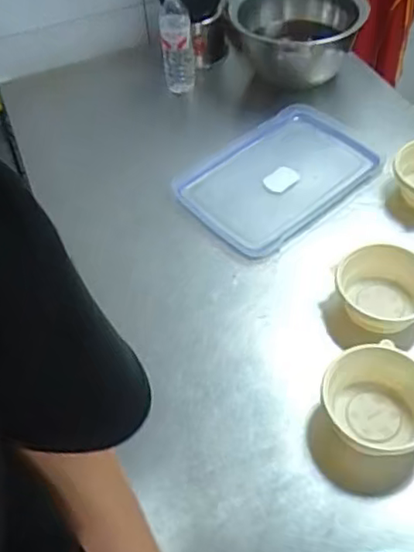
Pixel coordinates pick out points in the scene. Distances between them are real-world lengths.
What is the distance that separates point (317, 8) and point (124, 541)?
1225 mm

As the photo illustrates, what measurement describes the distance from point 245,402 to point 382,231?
0.400 m

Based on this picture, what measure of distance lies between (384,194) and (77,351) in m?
0.869

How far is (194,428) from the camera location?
2.759 ft

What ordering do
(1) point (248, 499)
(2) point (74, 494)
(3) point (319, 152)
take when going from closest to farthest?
(2) point (74, 494)
(1) point (248, 499)
(3) point (319, 152)

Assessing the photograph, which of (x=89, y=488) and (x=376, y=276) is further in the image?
(x=376, y=276)

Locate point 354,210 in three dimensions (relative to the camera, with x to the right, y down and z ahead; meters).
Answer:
(0.263, -0.118, 1.094)

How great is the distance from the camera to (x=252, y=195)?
1155 mm

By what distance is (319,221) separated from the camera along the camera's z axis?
3.447 ft

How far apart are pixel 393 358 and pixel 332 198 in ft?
1.190

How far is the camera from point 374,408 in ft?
2.741

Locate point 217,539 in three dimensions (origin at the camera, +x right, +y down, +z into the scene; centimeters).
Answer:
(1.2, 31.1, 75.8)

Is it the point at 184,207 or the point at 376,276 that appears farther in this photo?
the point at 184,207

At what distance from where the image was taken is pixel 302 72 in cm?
123.7

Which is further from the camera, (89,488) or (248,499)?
(248,499)

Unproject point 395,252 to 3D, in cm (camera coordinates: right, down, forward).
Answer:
(29.0, -3.6, 94.6)

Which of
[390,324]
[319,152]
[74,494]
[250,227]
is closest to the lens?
[74,494]

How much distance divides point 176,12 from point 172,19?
18 millimetres

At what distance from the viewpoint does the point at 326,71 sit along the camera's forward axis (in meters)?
1.238

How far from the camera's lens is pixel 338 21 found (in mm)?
1344

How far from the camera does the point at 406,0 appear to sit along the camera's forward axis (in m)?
1.671

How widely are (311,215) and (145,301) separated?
13.11 inches

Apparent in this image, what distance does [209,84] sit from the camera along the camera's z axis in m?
1.442
